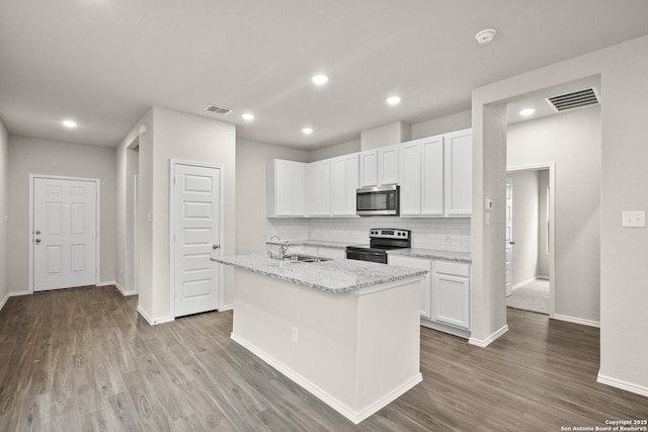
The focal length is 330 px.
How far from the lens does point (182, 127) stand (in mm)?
4340

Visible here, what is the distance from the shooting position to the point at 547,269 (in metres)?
7.09

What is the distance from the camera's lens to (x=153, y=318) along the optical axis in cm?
411

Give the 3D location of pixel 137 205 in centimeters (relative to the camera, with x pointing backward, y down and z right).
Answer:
(-577, -18, -331)

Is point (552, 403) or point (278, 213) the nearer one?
point (552, 403)

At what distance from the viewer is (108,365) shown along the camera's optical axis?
2.96 metres

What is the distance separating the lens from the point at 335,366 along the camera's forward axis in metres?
2.32

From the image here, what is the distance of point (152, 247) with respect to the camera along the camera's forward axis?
414cm

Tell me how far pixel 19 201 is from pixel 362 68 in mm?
6324

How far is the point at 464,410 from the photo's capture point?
2281 mm

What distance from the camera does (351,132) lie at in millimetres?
5375

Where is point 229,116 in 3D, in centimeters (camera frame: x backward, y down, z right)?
(-453, -138, -132)

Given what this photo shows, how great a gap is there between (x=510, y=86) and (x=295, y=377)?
3386 mm

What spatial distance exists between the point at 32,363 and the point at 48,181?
4.22 meters

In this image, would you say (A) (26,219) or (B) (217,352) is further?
(A) (26,219)

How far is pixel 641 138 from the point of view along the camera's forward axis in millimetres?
2477

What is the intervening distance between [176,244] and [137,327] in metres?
1.10

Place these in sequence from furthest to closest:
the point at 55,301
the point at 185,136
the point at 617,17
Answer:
the point at 55,301 → the point at 185,136 → the point at 617,17

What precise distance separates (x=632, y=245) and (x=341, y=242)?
3988 millimetres

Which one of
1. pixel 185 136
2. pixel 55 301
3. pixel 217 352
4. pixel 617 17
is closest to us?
pixel 617 17

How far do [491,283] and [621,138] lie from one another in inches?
69.7

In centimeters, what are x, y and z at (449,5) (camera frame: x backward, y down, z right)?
(-215, -139, 83)

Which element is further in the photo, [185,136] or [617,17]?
[185,136]
